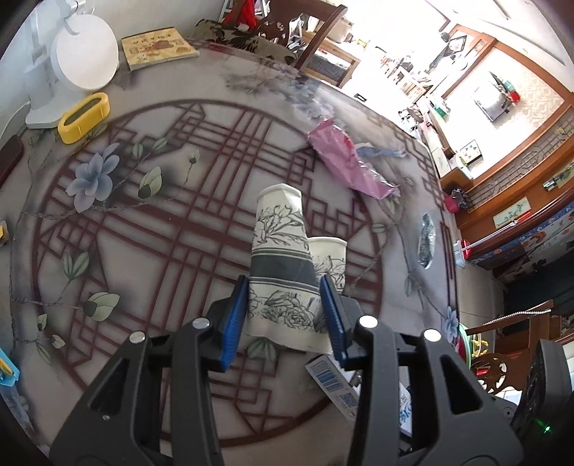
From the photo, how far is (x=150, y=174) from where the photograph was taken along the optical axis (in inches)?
8.08

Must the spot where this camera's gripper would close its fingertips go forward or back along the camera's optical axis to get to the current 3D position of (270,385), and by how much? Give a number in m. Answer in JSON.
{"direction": "forward", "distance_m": 0.033}

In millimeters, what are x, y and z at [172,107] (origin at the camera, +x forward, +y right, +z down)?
(254, -162, -169)

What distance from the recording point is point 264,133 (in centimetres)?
29.2

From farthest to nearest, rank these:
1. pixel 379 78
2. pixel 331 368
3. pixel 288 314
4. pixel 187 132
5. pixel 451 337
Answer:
pixel 379 78 → pixel 451 337 → pixel 187 132 → pixel 331 368 → pixel 288 314

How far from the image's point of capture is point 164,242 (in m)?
0.184

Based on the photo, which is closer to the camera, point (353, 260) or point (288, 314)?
point (288, 314)

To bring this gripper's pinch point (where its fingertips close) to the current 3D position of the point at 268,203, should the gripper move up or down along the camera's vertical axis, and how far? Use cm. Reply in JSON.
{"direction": "up", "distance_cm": 4.6}

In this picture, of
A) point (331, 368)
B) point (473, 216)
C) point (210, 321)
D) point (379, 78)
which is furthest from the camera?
point (379, 78)

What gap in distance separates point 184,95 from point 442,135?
3099 millimetres

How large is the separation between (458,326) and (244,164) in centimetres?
45.7

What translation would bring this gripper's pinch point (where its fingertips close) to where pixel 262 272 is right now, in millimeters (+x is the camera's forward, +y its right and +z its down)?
(-24, -11, -12)

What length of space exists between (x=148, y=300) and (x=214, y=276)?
0.218 ft

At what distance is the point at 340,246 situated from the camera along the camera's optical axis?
14.6 cm

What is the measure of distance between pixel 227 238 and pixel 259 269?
0.366 ft

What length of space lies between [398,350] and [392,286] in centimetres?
22.3

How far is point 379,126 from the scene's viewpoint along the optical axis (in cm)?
44.6

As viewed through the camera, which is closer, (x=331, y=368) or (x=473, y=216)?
(x=331, y=368)

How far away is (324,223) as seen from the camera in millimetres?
262

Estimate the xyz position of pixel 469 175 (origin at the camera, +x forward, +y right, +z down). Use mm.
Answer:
(1881, 2162, -589)

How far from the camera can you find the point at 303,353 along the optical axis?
187 mm

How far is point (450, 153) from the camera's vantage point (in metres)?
2.047

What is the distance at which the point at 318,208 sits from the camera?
268 millimetres

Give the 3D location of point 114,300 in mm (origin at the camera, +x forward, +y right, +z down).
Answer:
(144, -152, 67)

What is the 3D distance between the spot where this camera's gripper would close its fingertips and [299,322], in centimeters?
3.6

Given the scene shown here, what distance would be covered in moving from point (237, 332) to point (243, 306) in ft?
0.050

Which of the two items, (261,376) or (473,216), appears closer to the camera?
(261,376)
